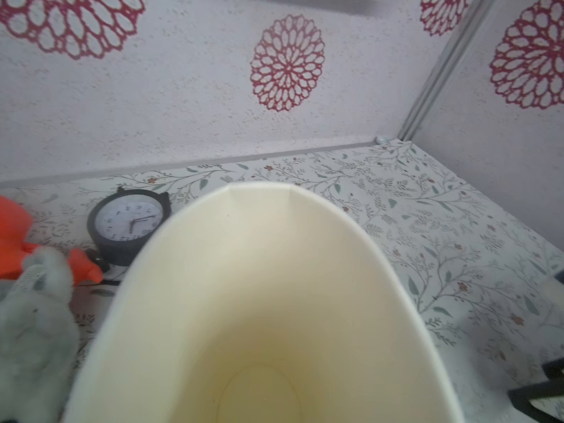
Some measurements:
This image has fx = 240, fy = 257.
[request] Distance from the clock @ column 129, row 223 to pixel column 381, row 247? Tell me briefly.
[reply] Roughly 0.389 m.
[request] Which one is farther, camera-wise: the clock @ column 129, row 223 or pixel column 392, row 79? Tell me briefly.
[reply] Pixel column 392, row 79 is further.
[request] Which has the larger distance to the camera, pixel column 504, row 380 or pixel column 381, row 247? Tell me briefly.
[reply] Pixel column 381, row 247 is more distant.
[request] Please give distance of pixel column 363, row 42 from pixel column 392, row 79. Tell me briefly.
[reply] Around 0.146 m, point to point.
